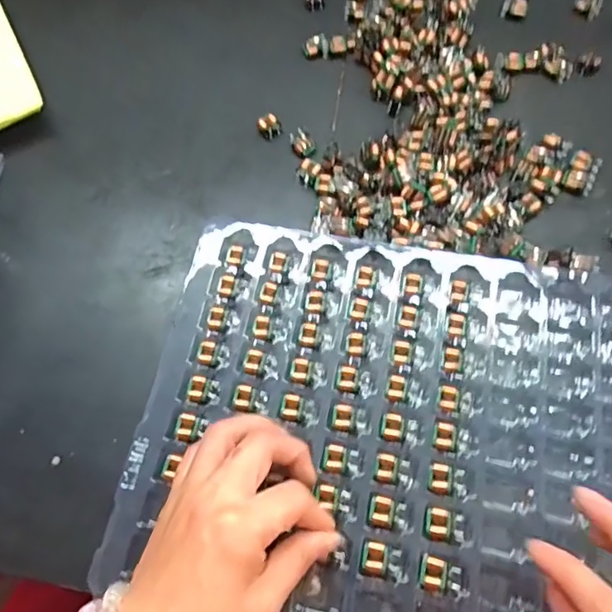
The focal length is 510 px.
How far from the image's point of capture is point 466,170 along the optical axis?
37.0 centimetres

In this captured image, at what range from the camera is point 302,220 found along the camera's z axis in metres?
0.366

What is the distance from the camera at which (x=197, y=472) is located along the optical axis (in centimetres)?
25.7

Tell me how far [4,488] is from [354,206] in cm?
28.9

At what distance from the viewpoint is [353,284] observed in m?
0.339

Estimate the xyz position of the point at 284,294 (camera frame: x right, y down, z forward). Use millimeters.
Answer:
(-14, -7, 338)

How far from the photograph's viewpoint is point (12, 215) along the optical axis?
403 millimetres

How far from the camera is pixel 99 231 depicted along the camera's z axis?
38.3cm

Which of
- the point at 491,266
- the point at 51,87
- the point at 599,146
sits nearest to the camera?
the point at 491,266

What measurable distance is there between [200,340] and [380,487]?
0.142m

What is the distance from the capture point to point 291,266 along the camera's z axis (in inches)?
13.60

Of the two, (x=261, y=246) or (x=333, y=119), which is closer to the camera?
(x=261, y=246)

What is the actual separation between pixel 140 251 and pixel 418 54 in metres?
0.265

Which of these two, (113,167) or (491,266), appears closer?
(491,266)

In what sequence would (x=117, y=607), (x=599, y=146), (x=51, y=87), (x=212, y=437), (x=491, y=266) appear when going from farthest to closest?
(x=51, y=87)
(x=599, y=146)
(x=491, y=266)
(x=212, y=437)
(x=117, y=607)

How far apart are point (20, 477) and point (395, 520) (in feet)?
0.743

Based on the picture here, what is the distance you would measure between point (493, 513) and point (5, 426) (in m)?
0.300

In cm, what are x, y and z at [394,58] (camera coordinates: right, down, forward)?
(7.1, -19.9, 41.0)

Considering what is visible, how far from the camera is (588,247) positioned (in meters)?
0.351

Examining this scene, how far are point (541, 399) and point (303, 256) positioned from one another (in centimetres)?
17.1

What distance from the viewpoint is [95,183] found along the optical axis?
399 millimetres

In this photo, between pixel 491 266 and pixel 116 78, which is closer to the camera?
pixel 491 266

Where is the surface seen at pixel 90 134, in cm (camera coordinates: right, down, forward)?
(-17.4, -13.8, 41.2)
